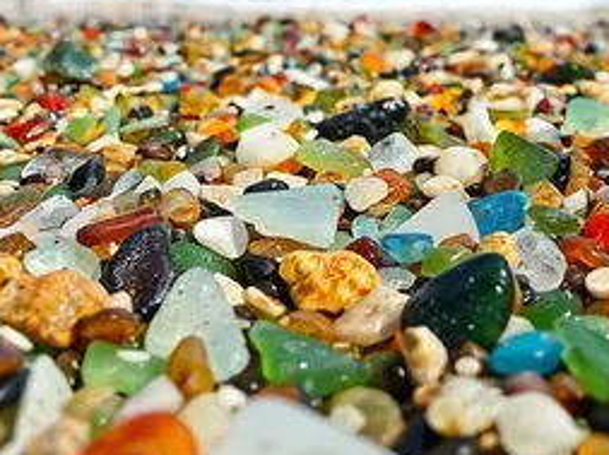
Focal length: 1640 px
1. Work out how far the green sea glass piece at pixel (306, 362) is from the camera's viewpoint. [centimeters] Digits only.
19.2
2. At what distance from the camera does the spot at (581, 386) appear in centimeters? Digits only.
18.7
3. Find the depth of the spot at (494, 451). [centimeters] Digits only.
17.5
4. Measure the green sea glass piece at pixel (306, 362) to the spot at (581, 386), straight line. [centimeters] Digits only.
3.2
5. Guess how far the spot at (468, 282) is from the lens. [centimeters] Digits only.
19.9
